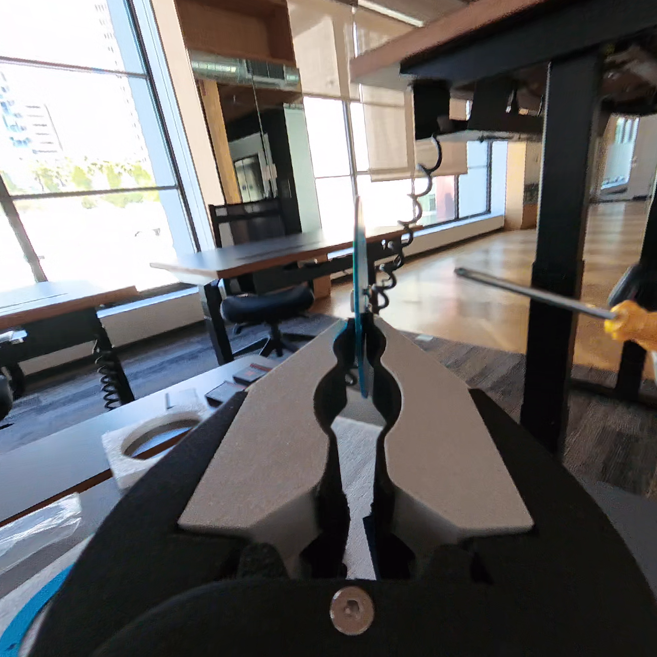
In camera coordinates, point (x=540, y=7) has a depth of 0.48 meters.
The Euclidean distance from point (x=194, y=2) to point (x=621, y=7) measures 3.56 meters.
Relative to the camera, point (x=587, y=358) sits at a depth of 1.86 meters.
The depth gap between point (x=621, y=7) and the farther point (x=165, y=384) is 1.96 meters.
